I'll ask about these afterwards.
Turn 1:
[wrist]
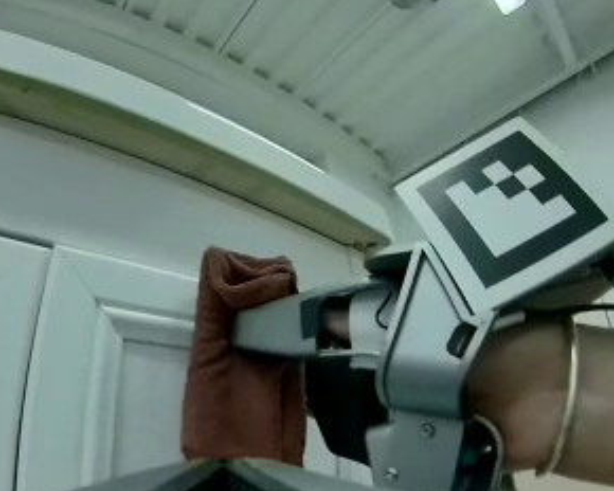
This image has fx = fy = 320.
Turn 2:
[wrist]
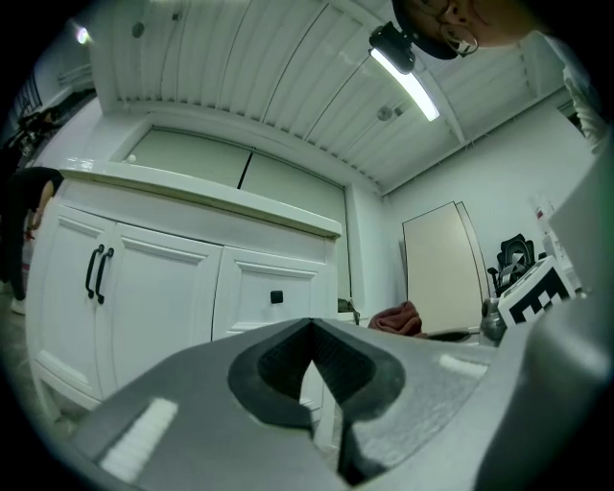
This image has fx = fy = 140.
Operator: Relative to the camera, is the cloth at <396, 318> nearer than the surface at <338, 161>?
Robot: yes
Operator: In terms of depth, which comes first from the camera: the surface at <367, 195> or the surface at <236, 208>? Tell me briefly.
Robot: The surface at <236, 208> is closer to the camera.
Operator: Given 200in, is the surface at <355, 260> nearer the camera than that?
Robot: yes
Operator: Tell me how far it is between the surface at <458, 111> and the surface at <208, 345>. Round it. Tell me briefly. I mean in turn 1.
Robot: roughly 124in
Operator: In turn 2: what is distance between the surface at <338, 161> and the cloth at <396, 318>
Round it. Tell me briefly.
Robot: It comes to 109in.
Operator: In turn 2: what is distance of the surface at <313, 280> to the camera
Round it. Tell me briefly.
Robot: The surface at <313, 280> sits about 16in away.
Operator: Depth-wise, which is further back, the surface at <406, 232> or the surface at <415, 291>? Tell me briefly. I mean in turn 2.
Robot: That would be the surface at <406, 232>.
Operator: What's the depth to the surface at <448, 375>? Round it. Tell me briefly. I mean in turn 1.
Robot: Around 4in.
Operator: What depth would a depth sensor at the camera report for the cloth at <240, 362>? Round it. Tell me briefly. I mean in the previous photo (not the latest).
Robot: It's about 7in away.
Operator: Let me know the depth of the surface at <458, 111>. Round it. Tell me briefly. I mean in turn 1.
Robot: It's about 108in away.
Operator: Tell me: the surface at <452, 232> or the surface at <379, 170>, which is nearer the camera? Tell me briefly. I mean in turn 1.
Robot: The nearer one is the surface at <452, 232>.
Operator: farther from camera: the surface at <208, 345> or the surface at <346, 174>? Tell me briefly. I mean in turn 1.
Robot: The surface at <346, 174> is farther.
